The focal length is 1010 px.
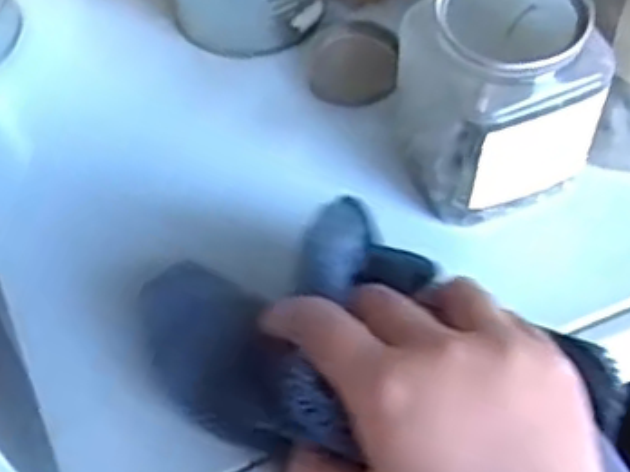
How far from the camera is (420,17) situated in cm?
37.6

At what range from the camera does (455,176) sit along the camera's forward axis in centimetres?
39.4

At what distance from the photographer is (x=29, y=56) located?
481mm

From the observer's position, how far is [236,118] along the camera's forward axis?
475 mm

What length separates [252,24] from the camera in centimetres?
46.1

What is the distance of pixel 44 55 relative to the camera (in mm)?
482

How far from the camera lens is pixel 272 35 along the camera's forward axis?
18.34 inches

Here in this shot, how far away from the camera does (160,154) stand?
47.8 cm

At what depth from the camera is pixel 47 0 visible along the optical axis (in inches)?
19.19
